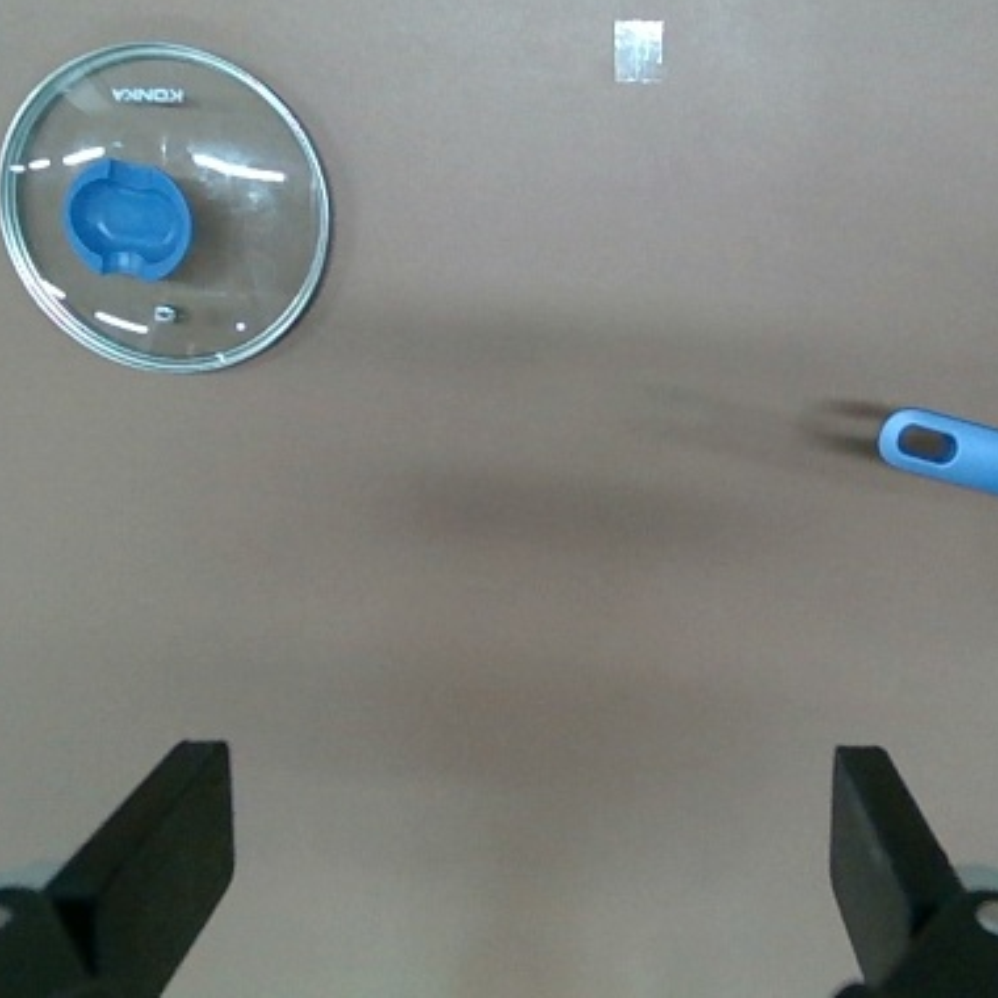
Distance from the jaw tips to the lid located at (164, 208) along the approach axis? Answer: around 33.2 centimeters
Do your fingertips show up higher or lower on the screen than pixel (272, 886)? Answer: higher
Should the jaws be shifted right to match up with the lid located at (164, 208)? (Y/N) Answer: N
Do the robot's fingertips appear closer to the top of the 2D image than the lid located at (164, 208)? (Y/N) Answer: N
